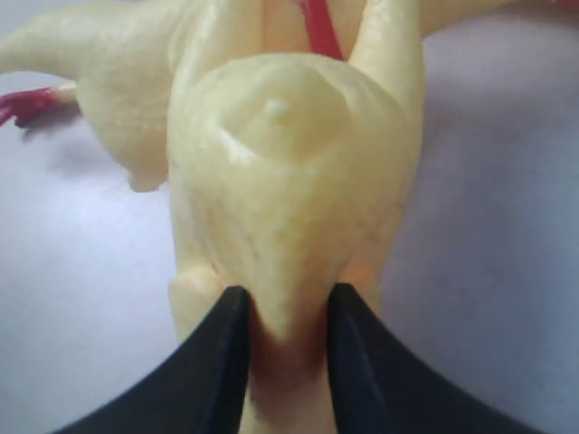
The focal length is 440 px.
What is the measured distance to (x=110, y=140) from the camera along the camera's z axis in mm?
195

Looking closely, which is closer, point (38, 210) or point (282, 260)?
point (282, 260)

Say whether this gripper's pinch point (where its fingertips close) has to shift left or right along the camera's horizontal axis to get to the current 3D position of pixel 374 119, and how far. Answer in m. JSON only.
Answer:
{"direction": "right", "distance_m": 0.021}

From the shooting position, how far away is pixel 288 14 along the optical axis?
0.536ft

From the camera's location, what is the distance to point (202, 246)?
0.414 feet

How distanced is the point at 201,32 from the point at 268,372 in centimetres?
10.9

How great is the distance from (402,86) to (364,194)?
0.05 meters

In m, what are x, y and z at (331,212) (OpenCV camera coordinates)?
(0.010, 0.003, 0.101)

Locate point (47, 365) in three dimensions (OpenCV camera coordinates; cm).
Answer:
(-12.4, 8.7, 23.2)

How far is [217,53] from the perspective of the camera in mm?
143

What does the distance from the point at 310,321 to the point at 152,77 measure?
117 mm

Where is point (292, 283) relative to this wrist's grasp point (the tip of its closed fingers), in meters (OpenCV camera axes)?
(0.002, -0.012, -0.016)

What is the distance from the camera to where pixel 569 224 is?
0.618 ft

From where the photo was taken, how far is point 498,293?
0.19m

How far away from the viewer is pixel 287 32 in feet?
0.54

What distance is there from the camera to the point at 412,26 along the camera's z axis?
150mm

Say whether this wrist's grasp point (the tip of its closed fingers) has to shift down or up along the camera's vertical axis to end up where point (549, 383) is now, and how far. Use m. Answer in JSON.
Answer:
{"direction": "down", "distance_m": 0.039}

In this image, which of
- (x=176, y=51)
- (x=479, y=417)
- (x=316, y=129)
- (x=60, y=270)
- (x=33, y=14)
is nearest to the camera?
(x=479, y=417)

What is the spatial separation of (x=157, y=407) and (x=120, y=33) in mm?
152

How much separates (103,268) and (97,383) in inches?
2.30

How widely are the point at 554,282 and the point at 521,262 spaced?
0.01m

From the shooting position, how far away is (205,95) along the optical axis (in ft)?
0.38

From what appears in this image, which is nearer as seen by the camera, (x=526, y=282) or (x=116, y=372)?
(x=526, y=282)

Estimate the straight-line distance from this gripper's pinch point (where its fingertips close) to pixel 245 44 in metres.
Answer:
0.09

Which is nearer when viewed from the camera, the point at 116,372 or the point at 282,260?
the point at 282,260

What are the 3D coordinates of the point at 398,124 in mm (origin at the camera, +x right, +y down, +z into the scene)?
(29, -19, 116)

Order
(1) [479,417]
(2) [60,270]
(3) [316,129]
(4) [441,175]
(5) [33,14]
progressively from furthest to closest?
(5) [33,14] > (2) [60,270] > (4) [441,175] > (3) [316,129] > (1) [479,417]
